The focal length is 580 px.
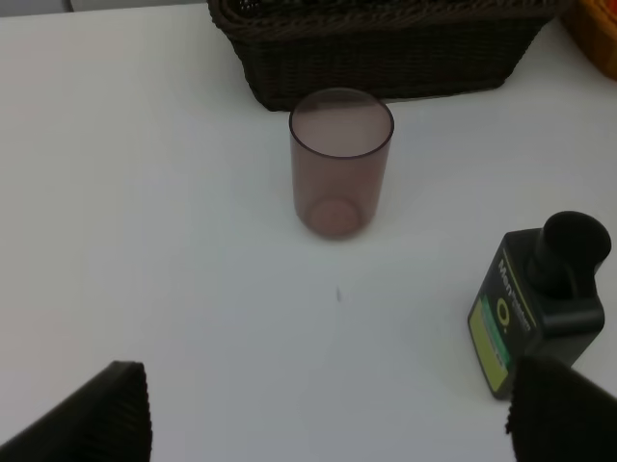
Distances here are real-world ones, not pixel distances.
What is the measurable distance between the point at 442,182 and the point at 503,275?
169 millimetres

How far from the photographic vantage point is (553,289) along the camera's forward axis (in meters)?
0.279

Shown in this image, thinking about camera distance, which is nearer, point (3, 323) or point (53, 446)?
point (53, 446)

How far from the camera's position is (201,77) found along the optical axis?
0.547 m

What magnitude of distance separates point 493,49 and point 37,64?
16.28 inches

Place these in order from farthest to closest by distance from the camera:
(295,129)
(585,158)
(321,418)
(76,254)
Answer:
1. (585,158)
2. (76,254)
3. (295,129)
4. (321,418)

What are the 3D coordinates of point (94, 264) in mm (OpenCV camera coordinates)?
(-154, 21, 415)

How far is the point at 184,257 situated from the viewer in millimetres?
420

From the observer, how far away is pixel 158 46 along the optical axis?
0.575m

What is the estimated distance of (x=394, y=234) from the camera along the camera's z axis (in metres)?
0.436

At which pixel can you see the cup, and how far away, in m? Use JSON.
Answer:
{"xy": [339, 159], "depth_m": 0.350}

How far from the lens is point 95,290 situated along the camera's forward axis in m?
0.402

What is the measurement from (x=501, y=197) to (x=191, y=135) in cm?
26.0

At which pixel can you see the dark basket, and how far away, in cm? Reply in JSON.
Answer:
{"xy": [386, 49], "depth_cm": 47.1}

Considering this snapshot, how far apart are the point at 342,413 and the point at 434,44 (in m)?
0.298

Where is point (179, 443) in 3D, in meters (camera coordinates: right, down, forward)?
(-0.077, 0.121, 0.339)

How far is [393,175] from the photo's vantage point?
0.473 m

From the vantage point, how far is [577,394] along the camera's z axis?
100 millimetres

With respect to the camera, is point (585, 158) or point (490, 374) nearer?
point (490, 374)
